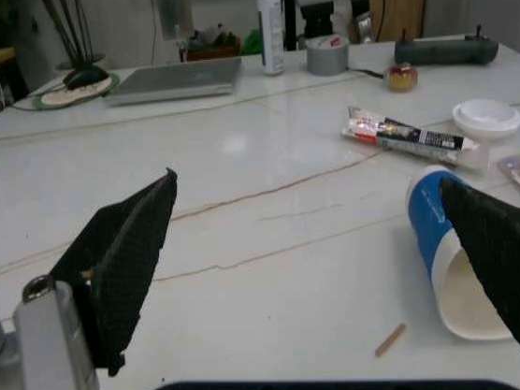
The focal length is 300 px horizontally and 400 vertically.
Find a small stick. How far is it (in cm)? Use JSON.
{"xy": [395, 335], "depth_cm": 25.9}
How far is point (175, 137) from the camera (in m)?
0.568
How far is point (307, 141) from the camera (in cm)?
51.1
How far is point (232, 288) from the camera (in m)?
0.311
